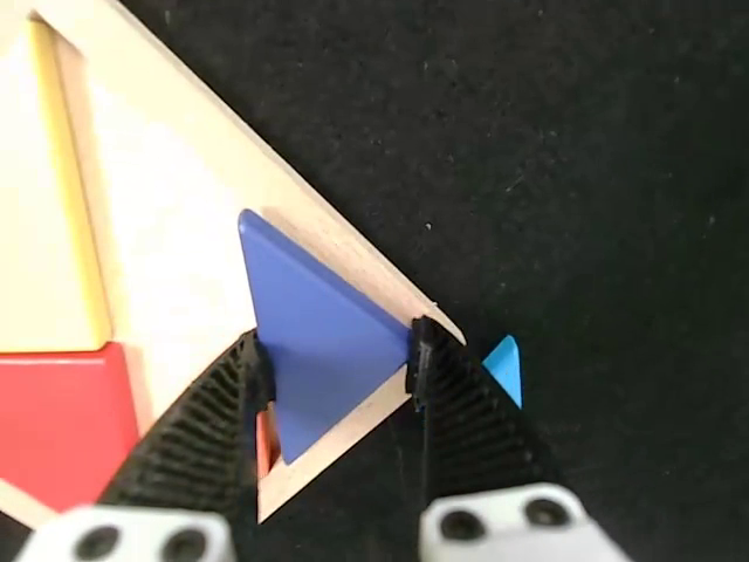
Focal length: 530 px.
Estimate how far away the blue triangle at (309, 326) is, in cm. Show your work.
Physical size ≈ 3.0 cm
Edges: (258, 337), (386, 312)
Size in pixels = √((386 - 258)² + (337 - 312)²) = 130 px
Distance from the camera = focal length · physical size / size in pixels = 530 · 3.0 / 130 = 12.2 cm
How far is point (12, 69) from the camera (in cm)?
10.7
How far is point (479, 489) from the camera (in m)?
0.083
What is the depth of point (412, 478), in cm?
15.4
